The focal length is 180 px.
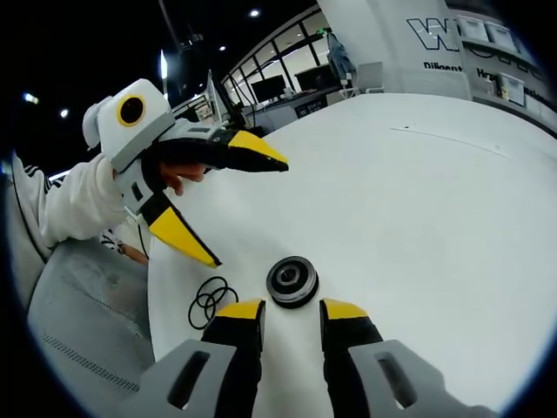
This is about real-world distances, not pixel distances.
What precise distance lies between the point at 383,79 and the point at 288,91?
47.16 inches

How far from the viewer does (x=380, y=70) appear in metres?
1.390

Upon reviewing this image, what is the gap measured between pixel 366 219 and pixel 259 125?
262.3cm

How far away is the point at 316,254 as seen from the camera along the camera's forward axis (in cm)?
16.7

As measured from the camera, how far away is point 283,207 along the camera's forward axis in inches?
9.71

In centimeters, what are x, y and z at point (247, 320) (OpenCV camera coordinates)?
(-2.0, 5.3, 8.1)

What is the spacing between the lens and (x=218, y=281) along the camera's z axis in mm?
184

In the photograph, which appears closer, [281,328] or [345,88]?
[281,328]

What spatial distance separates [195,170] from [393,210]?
0.216m

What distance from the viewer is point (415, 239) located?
0.134 metres

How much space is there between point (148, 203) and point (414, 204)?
24.1 centimetres

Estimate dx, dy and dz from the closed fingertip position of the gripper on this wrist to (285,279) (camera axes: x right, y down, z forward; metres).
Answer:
(-0.005, -0.011, 0.012)

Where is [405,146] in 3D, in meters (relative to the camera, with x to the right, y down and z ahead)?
(0.203, -0.116, 0.255)

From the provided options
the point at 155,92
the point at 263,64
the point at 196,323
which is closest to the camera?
the point at 155,92

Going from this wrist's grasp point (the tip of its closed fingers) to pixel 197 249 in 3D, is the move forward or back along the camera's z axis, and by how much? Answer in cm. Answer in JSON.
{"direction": "back", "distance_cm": 2.8}

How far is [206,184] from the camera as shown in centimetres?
47.4

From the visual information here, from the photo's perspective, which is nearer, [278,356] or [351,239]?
[278,356]

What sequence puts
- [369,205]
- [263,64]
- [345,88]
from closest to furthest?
[369,205]
[345,88]
[263,64]

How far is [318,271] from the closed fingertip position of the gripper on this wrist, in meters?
0.038

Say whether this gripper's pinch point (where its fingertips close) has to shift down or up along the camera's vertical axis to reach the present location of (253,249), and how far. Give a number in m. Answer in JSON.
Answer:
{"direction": "up", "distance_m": 0.022}

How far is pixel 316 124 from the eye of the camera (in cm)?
54.2

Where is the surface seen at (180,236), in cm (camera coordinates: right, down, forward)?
(-6.2, 1.3, 9.3)

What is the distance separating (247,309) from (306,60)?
4.157 metres

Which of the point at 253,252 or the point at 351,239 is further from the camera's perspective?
the point at 253,252

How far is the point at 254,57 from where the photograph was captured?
3.433m

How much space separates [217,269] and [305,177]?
0.189 m

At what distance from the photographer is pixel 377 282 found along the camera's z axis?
4.85 inches
